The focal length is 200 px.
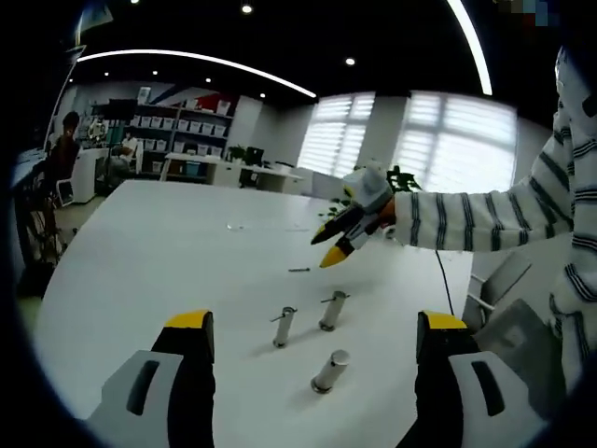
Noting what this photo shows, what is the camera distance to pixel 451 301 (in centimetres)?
44.4

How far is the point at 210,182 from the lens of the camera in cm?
289.7

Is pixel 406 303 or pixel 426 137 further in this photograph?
pixel 426 137

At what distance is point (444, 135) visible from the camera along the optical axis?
6.644ft

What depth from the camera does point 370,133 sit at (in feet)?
9.41

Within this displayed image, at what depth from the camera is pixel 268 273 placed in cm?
37.8

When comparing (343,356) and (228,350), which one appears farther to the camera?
(228,350)

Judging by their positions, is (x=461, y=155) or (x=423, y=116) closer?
(x=461, y=155)

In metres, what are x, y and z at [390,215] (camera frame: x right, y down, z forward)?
(0.139, -0.025, 0.335)

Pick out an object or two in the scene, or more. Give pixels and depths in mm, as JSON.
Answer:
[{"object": "bare pin", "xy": [328, 371], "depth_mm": 154}]

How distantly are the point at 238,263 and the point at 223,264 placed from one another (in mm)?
32

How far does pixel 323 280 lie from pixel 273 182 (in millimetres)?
3398

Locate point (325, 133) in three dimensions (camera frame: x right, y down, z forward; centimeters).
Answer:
(27.0, -201.8, 382.9)

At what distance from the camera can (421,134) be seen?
7.493 ft

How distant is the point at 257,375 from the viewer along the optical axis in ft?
0.55

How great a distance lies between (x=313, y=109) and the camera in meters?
4.13

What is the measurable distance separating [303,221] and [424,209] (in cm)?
54.1

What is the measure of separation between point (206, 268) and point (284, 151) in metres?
5.09
